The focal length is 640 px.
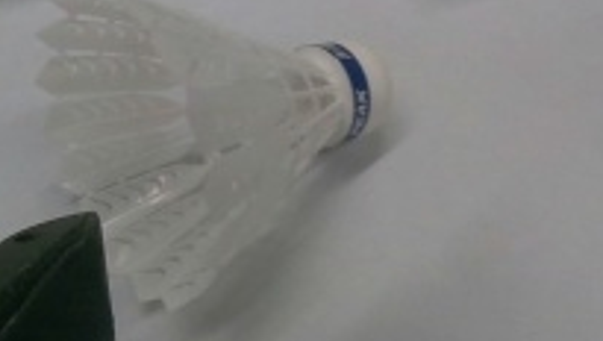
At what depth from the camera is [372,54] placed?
16.3 cm

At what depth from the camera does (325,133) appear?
0.153 m

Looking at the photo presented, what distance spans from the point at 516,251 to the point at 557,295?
0.048 feet

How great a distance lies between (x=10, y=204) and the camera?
158 mm

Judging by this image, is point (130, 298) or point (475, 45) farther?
point (475, 45)

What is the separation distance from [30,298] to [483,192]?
0.126 meters

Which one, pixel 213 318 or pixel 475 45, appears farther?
pixel 475 45

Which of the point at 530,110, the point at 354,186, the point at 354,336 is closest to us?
the point at 354,336

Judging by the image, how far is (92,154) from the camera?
0.537 feet

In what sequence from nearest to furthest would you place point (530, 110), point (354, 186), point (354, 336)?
point (354, 336), point (354, 186), point (530, 110)

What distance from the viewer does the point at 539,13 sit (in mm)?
219

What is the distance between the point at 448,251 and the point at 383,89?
0.044 m

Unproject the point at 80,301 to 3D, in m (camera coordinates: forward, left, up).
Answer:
(0.084, 0.029, -0.017)

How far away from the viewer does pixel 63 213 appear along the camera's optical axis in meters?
0.157

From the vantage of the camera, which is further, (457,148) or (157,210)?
(457,148)

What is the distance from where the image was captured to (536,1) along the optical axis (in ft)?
0.732

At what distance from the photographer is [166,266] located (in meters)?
0.146

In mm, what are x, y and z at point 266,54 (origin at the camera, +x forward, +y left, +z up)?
(134, 7, 24)

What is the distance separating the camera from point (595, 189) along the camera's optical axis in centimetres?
17.4

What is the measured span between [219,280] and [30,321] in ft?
0.255

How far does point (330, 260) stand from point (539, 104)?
8.7 centimetres

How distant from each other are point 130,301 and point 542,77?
0.461ft

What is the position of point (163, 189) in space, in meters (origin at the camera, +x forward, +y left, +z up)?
(0.159, 0.034, -0.005)
